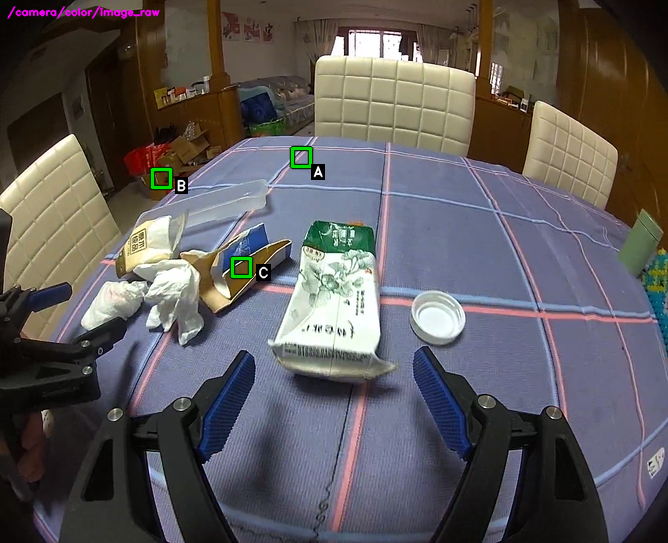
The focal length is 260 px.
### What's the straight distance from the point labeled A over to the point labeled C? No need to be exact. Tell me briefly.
Estimated: 288 millimeters.

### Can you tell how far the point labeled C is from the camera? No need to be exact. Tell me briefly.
About 181 millimeters.

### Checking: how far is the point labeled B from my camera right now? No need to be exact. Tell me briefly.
Its depth is about 1838 millimeters.

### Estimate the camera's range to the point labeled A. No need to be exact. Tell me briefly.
Around 388 millimeters.

